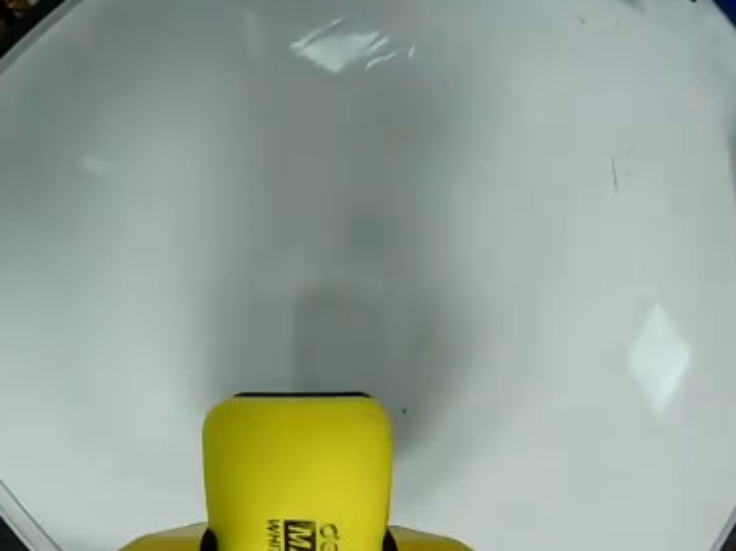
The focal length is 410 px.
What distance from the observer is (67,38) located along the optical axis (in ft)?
0.543

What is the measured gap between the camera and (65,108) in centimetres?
15.7

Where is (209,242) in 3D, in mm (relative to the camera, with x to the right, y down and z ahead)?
(-62, -15, 156)

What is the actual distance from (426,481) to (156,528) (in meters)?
0.116

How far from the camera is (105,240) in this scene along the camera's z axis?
0.489 feet

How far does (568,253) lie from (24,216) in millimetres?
256

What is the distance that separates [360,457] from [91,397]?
12.1 centimetres

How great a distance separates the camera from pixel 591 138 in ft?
0.650

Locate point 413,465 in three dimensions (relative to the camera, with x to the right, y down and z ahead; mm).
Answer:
(20, 74, 152)

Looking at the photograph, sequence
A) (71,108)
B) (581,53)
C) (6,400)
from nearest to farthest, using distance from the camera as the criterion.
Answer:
1. (6,400)
2. (71,108)
3. (581,53)

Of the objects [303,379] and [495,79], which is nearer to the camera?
[303,379]

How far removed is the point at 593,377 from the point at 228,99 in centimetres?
21.0

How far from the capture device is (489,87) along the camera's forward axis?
0.192m

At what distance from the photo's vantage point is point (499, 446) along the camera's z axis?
15.9 centimetres

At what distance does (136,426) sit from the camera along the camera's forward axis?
0.450 ft

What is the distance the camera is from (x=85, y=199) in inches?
5.94

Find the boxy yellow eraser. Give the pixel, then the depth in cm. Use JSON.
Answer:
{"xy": [293, 491], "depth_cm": 8.5}

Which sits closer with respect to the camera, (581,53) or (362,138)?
(362,138)
